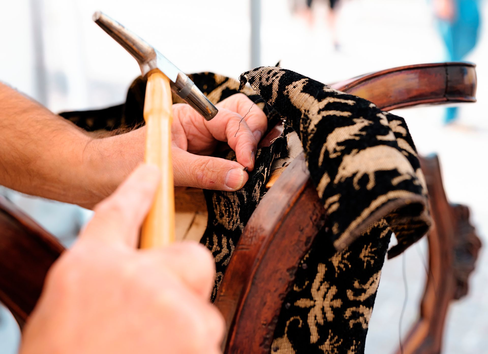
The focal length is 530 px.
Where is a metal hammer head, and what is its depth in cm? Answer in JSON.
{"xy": [157, 63], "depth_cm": 42.7}
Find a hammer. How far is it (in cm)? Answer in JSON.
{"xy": [157, 122], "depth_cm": 37.0}
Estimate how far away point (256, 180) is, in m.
0.481
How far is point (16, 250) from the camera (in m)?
0.570
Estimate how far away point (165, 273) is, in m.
0.286
